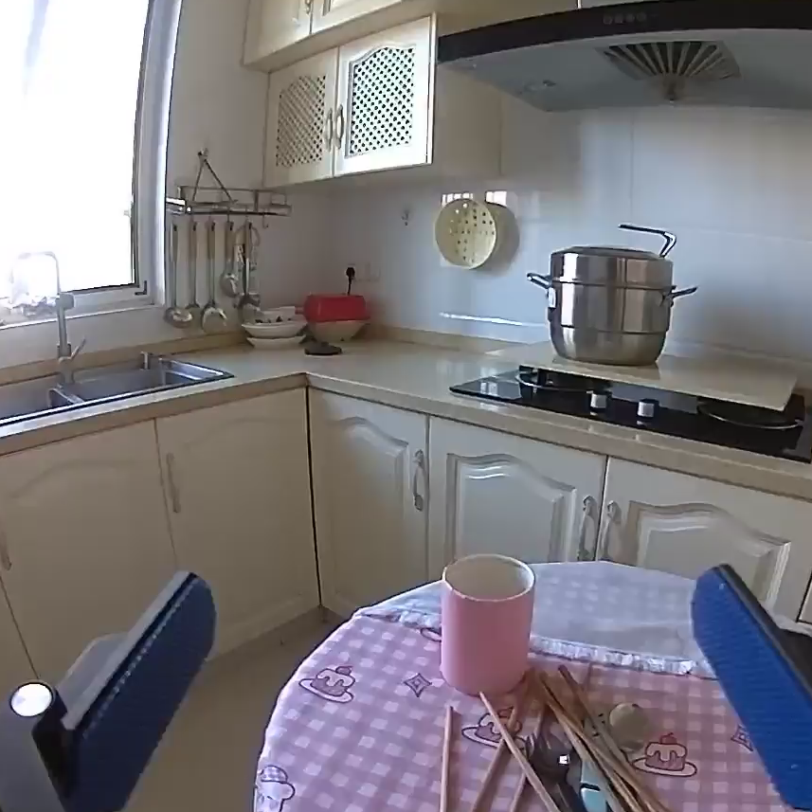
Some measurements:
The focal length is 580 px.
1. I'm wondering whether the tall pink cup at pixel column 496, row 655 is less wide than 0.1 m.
yep
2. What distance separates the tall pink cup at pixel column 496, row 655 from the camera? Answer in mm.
476 mm
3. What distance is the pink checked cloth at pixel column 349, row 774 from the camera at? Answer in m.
0.384 m
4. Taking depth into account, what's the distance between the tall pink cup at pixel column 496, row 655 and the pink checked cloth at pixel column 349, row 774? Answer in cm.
16.5 cm
